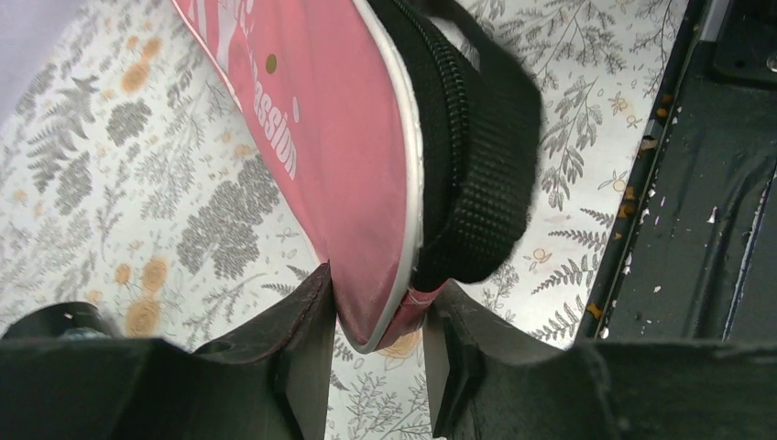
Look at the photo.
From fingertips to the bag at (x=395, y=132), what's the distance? about 71 millimeters
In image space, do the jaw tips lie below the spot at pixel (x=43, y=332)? no
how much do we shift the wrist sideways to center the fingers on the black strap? 18 millimeters right
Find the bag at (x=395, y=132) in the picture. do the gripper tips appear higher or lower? lower
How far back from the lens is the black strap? about 88 millimeters
